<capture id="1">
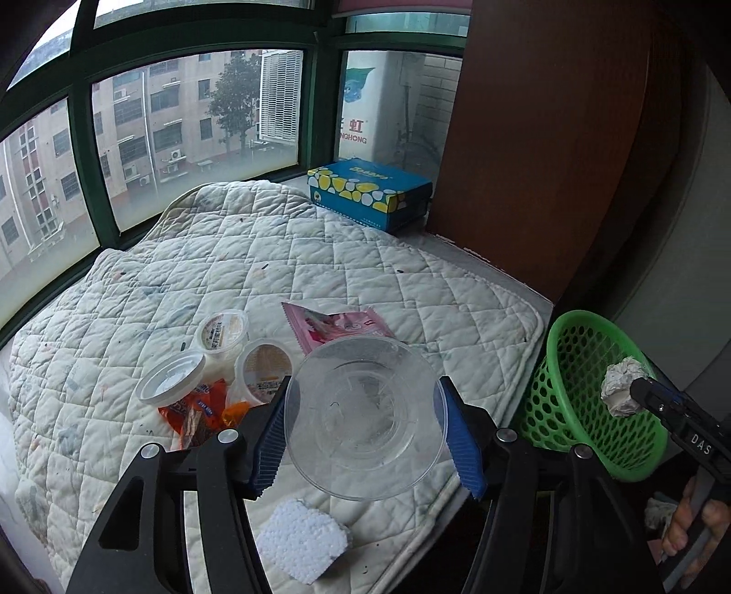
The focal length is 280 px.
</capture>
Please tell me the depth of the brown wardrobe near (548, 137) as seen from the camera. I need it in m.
0.294 meters.

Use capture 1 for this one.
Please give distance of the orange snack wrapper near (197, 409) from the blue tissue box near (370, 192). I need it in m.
0.429 meters.

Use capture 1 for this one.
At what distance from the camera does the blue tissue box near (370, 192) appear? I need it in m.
0.472 meters.

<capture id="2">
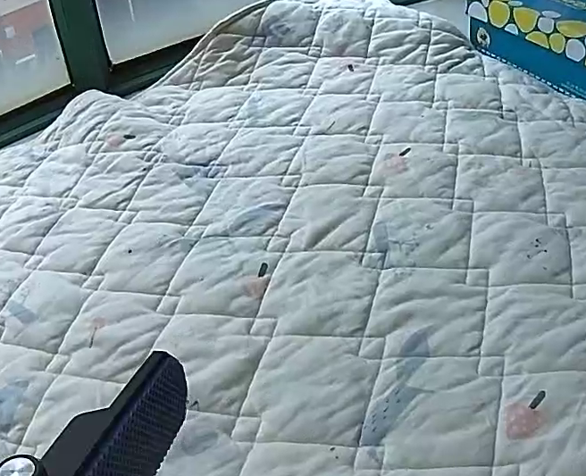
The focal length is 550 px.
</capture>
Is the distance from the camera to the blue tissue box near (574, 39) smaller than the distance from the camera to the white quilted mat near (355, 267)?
No.

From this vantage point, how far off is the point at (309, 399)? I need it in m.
0.329 meters.

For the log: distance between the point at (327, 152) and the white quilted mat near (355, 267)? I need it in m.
0.149 meters.

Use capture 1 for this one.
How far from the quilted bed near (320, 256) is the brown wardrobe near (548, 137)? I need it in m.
0.416 meters.

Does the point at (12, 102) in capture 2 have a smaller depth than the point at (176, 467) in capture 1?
No.

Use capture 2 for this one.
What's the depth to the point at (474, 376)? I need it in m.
0.320 meters.

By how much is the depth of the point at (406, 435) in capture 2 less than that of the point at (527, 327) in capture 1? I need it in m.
0.062 meters.

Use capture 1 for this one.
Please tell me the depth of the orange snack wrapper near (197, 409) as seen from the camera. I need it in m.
0.217 meters.

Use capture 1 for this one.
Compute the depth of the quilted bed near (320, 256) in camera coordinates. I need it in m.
0.445 meters.

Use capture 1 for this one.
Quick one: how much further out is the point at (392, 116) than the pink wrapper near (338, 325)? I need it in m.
0.528 meters.

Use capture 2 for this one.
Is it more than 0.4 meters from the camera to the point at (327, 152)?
Yes.

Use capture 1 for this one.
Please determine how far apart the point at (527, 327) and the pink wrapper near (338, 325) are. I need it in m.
0.271 meters.

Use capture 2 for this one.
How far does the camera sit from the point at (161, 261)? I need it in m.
0.437 meters.

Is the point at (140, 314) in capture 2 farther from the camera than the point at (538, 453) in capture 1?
Yes.

